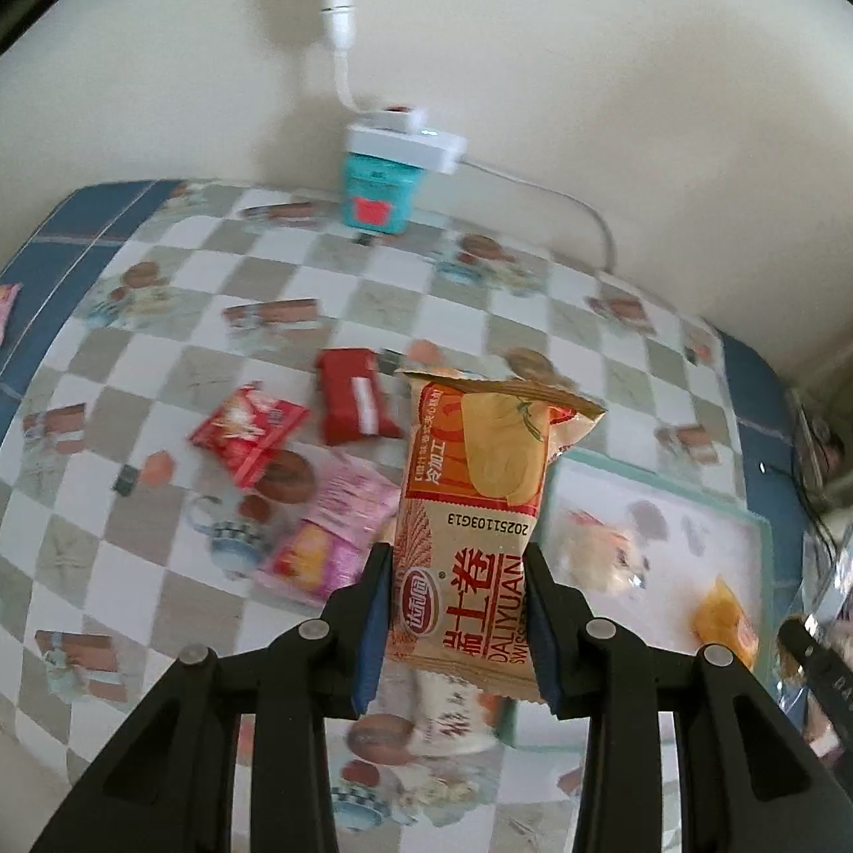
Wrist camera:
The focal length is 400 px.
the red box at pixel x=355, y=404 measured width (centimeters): 5
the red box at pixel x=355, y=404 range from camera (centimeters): 29
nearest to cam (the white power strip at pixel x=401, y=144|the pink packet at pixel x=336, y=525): pink packet
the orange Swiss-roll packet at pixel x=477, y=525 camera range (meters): 0.10
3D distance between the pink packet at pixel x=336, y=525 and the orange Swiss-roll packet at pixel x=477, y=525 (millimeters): 162
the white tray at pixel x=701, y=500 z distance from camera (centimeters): 34
